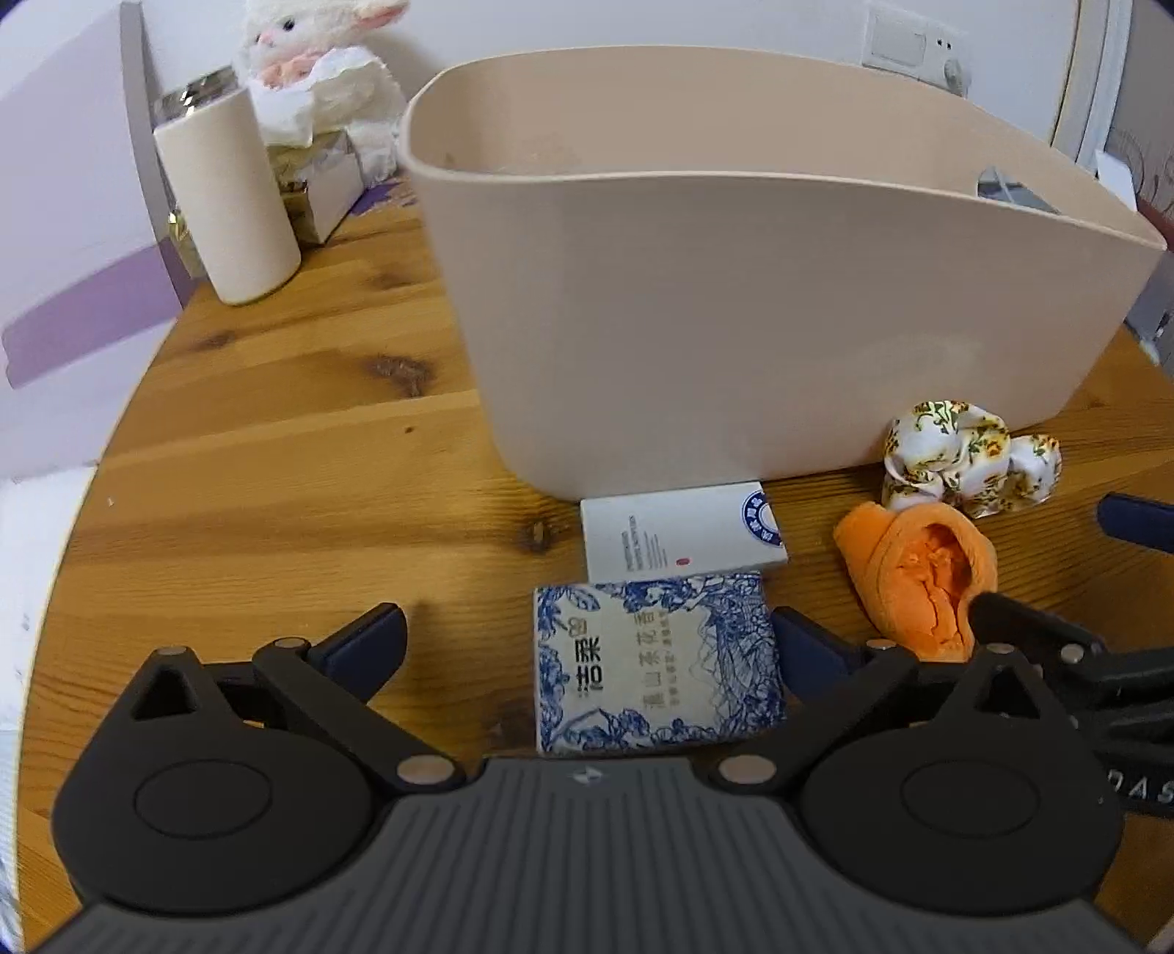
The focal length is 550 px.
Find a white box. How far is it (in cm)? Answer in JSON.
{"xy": [682, 539], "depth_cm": 16.1}
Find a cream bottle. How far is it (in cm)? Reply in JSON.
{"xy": [223, 197], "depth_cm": 23.3}
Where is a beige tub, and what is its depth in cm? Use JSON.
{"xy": [734, 293], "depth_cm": 10.9}
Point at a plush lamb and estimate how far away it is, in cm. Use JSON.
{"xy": [322, 66], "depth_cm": 29.9}
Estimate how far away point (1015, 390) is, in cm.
15.8
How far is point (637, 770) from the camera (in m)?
0.061
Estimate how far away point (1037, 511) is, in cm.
17.6
